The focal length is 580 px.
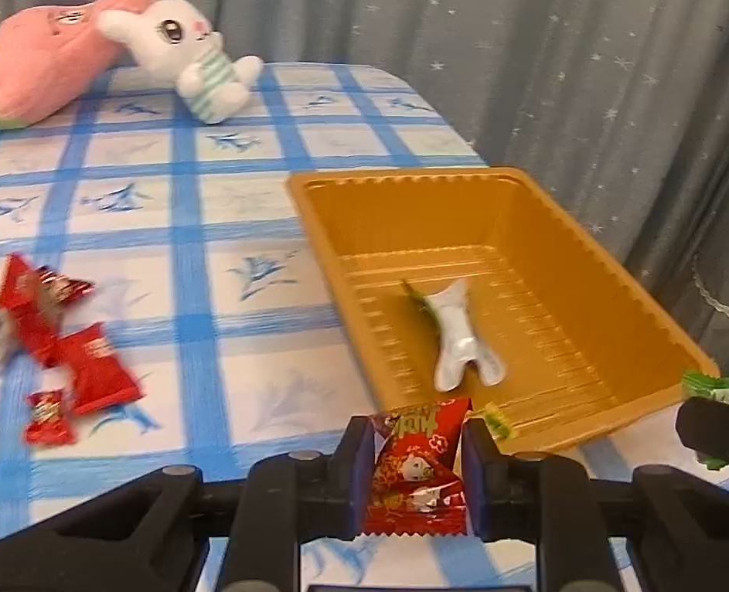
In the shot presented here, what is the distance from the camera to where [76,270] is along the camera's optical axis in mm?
410

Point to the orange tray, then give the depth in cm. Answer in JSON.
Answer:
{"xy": [606, 416], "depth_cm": 28.4}

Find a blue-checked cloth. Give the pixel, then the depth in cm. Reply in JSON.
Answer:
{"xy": [189, 204], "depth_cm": 49.2}

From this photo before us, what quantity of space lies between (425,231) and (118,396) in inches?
11.09

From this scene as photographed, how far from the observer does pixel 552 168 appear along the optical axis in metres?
1.229

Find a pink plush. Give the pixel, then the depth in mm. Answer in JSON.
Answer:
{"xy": [42, 65], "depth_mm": 512}

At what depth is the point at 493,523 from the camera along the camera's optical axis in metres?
0.095

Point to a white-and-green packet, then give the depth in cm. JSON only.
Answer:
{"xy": [459, 339], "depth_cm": 37.3}

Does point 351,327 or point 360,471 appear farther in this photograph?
point 351,327

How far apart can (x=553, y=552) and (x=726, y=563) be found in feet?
0.077

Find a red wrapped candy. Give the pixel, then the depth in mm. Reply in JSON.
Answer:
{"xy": [417, 471], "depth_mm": 142}

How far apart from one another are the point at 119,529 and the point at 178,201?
0.448 m

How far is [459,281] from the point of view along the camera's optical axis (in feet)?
1.442

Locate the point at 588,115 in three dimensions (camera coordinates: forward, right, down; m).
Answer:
(1.129, 0.473, -0.388)

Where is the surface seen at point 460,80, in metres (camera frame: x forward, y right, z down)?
(0.973, 0.166, -0.385)

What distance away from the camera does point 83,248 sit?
0.428 metres

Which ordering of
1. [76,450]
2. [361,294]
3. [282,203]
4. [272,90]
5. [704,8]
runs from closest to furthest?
1. [76,450]
2. [361,294]
3. [282,203]
4. [272,90]
5. [704,8]

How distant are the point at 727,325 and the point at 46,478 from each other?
1.393 metres

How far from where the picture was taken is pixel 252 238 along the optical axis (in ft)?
1.549

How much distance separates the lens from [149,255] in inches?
17.16

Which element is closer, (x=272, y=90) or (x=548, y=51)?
(x=272, y=90)

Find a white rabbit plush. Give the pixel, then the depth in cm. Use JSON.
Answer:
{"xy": [189, 49], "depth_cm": 55.8}

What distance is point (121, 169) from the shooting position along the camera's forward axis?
1.726 feet
